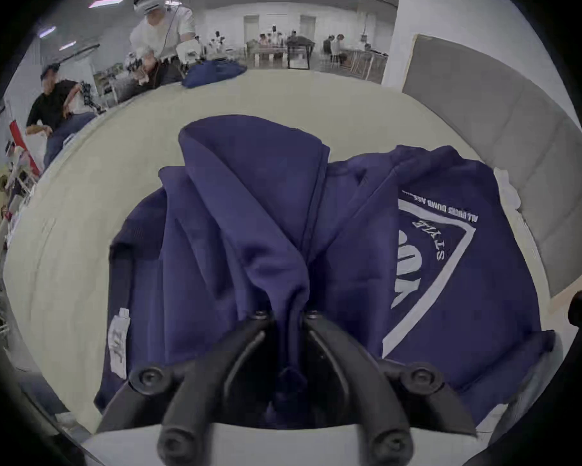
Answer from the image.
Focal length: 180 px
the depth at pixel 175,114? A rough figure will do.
Depth: 12 in.
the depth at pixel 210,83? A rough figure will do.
Depth: 18 in.
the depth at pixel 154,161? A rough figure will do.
Depth: 8 in.
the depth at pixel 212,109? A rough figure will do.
Depth: 12 in.
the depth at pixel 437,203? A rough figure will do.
Depth: 7 in.
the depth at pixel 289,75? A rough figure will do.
Depth: 21 in.
